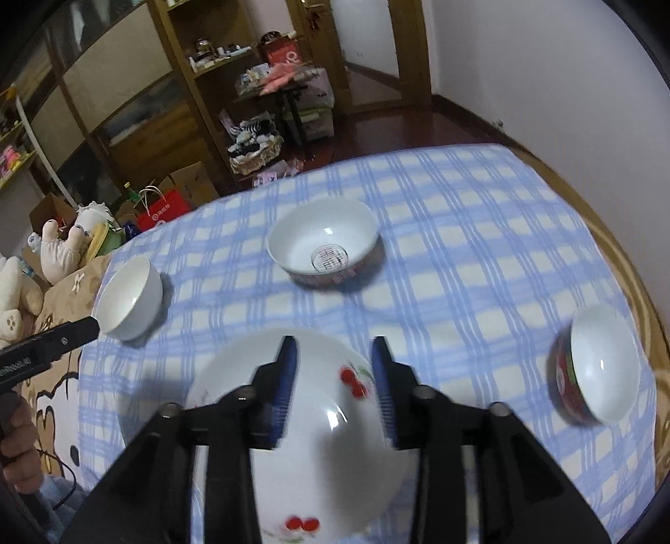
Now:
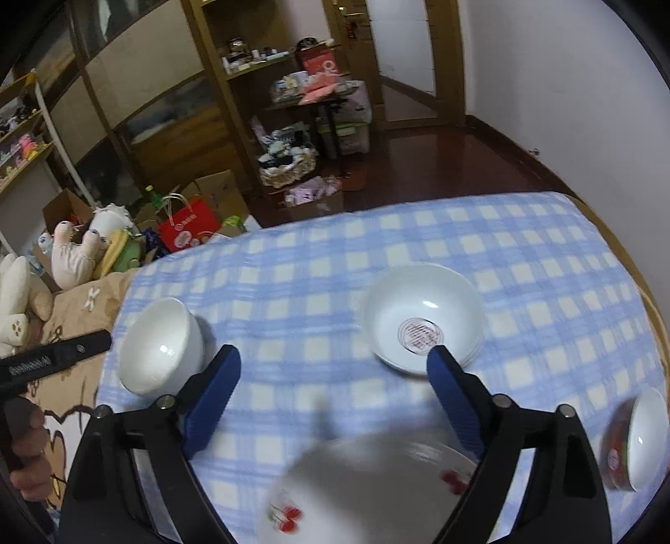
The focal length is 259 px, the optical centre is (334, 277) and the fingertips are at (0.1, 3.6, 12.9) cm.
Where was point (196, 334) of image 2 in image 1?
[156, 283]
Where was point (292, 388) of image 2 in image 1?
[222, 308]
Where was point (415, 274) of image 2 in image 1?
[320, 208]
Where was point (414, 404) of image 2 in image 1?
[317, 311]
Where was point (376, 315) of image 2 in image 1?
[289, 243]
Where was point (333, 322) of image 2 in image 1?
[261, 258]
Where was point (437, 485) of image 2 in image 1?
[337, 386]
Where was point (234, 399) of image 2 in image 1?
[181, 326]
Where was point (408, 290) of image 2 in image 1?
[315, 222]
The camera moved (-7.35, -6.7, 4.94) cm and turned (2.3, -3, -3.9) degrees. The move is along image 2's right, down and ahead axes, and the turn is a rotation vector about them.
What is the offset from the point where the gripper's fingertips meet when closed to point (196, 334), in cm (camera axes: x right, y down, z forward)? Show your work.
Same point in image 1: (156, 283)
Lens distortion: too large to triangulate
Depth by eye ≈ 26.0 cm
Right of the camera ≈ -15.8 cm
Down from the camera ≈ 6.5 cm
Offset = (right, down, depth) - fingertips = (-15.8, 6.5, 26.0) - (0.1, 3.6, 12.9) = (-15.9, 2.9, 13.1) cm
Between the fingers? no
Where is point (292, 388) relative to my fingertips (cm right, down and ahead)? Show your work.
Same point in image 1: (222, 308)
Lens distortion: too large to triangulate
Depth by eye ≈ 22.4 cm
Right of the camera ≈ -3.9 cm
Down from the camera ≈ 10.4 cm
Offset = (right, down, depth) - fingertips = (-3.9, 10.4, 22.4) - (0.1, 3.6, 12.9) = (-4.0, 6.8, 9.5) cm
Between the fingers? no
